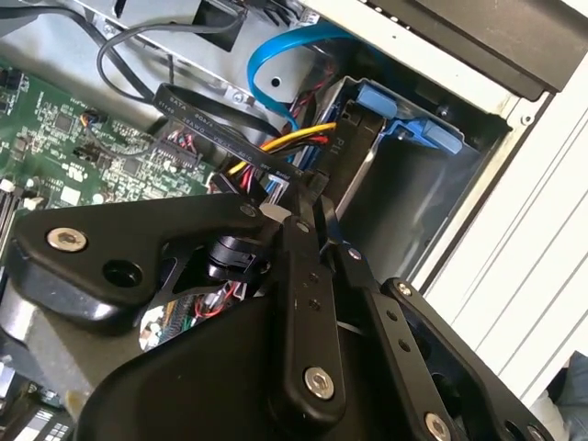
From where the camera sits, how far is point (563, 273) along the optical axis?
0.354 meters

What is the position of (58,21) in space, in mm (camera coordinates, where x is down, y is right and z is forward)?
(-150, -178, 272)

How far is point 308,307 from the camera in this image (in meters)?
0.081

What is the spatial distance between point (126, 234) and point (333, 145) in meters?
0.103

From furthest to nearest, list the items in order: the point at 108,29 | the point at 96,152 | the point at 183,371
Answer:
1. the point at 96,152
2. the point at 108,29
3. the point at 183,371

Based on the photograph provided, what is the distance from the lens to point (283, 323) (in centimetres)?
7.6

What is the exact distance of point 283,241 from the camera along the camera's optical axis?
10.5 centimetres

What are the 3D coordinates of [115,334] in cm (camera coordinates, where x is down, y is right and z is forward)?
(2.1, -3.3, 6.7)

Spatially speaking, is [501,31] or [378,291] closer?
[378,291]

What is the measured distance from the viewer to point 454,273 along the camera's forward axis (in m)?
0.351

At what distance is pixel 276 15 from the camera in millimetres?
180

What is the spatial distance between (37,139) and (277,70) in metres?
0.212

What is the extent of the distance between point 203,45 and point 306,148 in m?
0.085

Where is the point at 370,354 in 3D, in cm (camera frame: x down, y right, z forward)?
(3.0, 1.8, 8.2)

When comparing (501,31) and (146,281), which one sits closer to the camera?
(146,281)

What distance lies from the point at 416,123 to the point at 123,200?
0.239m

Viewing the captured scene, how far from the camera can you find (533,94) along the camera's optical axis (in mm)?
138

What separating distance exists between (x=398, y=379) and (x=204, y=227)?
5.8 cm

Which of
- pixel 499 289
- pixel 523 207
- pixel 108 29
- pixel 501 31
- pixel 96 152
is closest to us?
pixel 501 31

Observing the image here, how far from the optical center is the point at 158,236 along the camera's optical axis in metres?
0.083

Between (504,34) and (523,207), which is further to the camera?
(523,207)

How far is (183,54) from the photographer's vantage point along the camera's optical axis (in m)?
0.195
